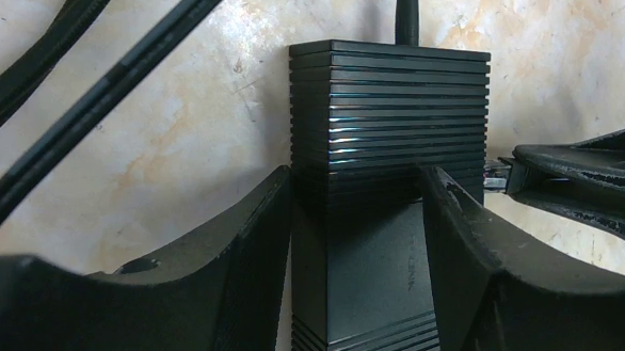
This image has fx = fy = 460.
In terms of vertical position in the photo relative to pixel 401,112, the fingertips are further down.
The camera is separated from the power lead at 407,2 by 162 millimeters.
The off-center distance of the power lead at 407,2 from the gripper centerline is 17 millimeters to the right.
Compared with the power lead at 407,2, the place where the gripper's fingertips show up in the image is lower.
